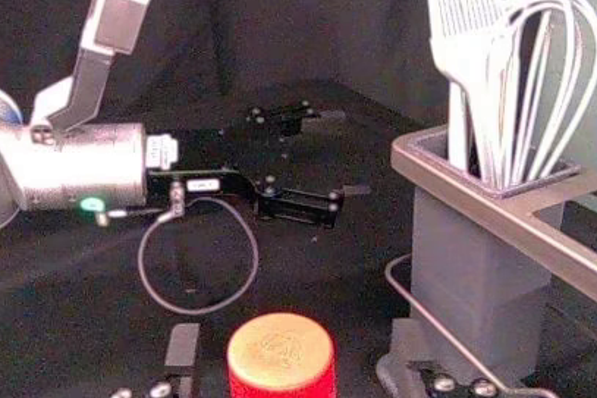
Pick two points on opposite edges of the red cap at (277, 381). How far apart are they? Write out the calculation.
Actual size: about 2.8 cm
Edges: (230, 384), (334, 379)
Size in pixels = sqrt((334 - 230)^2 + (384 - 379)^2) = 104 px
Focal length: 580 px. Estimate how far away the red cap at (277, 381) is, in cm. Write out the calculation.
Depth = focal length * actual size / size in pixels = 580 * 2.8 / 104 = 15.6 cm
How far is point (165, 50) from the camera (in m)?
0.80
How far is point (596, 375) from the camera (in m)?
0.35
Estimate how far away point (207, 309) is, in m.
0.42
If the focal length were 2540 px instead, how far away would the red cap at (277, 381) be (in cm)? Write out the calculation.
Depth = focal length * actual size / size in pixels = 2540 * 2.8 / 104 = 68.4 cm
